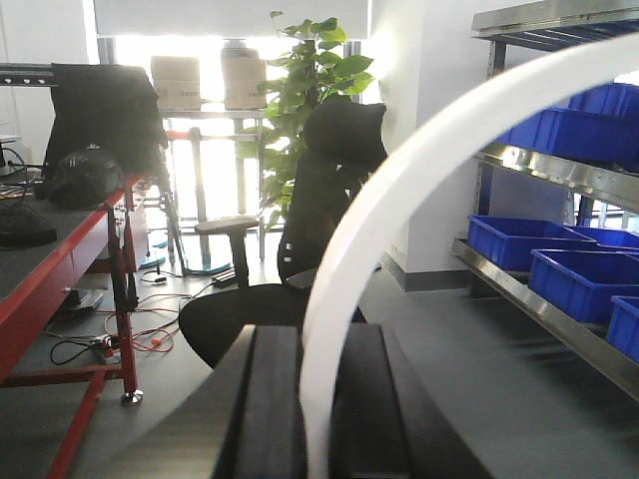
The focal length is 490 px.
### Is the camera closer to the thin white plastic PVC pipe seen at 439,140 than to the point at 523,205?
Yep

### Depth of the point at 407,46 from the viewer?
Approx. 2.41 meters

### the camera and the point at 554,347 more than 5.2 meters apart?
Nope

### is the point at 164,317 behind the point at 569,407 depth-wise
Yep

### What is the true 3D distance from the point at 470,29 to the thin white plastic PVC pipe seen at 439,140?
Approx. 2.38 meters

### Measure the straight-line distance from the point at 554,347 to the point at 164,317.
Approx. 1.78 meters

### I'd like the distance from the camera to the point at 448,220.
Approx. 2.51 meters

